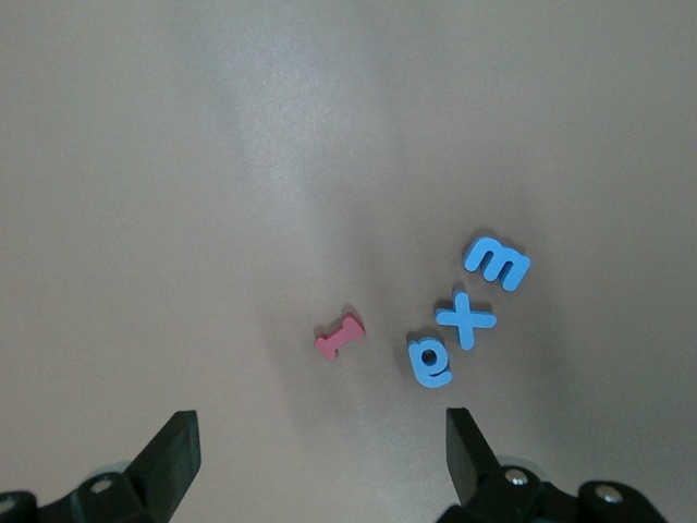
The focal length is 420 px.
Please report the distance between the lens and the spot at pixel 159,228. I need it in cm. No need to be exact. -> 27 centimeters.
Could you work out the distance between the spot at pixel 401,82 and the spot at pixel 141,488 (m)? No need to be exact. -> 0.23 meters.
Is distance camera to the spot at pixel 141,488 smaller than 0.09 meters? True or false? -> False.
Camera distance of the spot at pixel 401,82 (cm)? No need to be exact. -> 25 centimeters.
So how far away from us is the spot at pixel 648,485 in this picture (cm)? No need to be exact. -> 30 centimeters.
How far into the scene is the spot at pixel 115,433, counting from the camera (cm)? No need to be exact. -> 30 centimeters.
